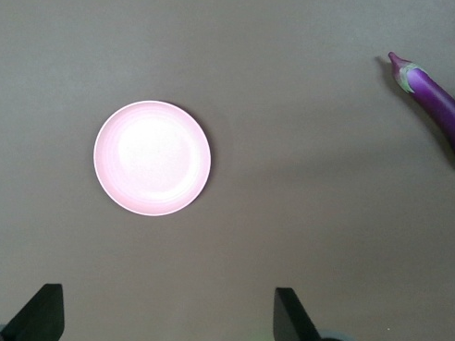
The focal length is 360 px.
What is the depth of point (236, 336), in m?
0.708
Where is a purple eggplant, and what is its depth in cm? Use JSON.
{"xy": [448, 114], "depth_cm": 56.4}
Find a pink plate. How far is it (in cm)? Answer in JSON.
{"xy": [153, 155], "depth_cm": 62.2}
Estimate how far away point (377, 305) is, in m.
0.681
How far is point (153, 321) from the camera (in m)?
0.706
